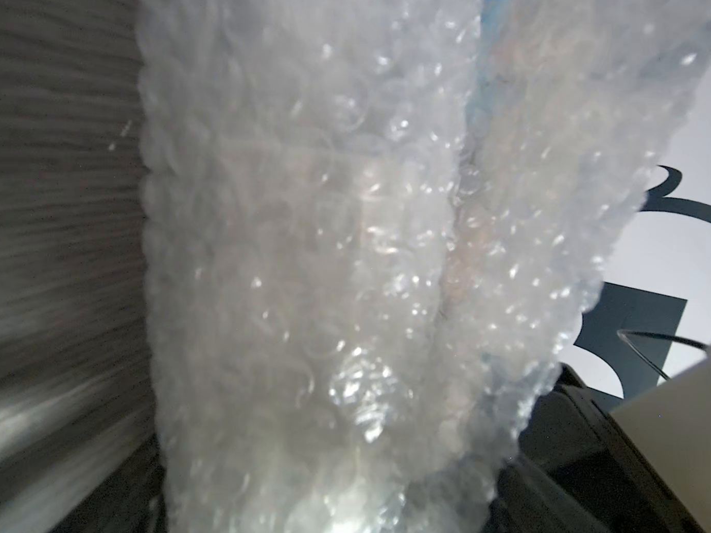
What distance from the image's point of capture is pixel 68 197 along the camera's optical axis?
0.068m

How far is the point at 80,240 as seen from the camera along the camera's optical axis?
72 millimetres

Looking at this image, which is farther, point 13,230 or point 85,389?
point 85,389

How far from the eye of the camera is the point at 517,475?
83 millimetres

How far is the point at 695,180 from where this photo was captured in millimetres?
508

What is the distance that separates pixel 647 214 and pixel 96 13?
2.149 ft

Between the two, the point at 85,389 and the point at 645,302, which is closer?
the point at 85,389

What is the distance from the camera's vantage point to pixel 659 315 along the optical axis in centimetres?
55.2

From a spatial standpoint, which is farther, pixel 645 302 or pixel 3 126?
pixel 645 302

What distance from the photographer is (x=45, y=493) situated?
0.078m

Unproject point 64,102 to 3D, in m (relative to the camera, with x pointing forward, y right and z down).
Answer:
(0.063, -0.059, -0.031)

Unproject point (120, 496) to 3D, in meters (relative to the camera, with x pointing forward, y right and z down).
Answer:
(0.064, -0.046, 0.042)

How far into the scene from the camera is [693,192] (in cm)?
51.2

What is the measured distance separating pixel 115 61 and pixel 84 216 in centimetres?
3.3

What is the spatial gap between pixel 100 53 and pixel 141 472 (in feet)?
0.276

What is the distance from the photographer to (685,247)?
526 mm

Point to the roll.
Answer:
[324, 224]

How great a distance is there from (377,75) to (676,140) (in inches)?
24.57
